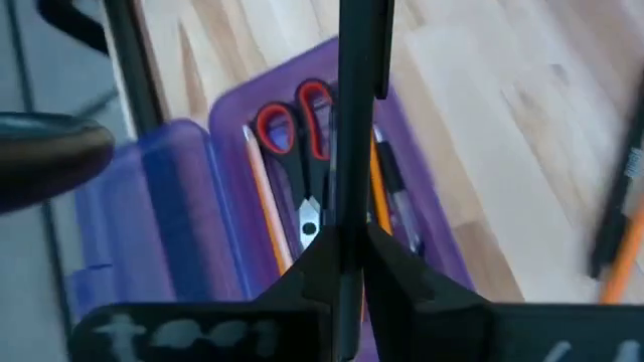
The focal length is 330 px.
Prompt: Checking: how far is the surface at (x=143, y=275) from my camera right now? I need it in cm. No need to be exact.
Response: About 30 centimetres.

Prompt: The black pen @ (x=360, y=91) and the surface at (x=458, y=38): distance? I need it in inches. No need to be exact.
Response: About 8 inches.

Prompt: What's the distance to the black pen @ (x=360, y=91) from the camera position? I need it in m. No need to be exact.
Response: The black pen @ (x=360, y=91) sits about 0.08 metres away.

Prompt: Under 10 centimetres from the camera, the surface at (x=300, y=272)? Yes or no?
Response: Yes

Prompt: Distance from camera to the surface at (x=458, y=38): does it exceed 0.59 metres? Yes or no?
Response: No

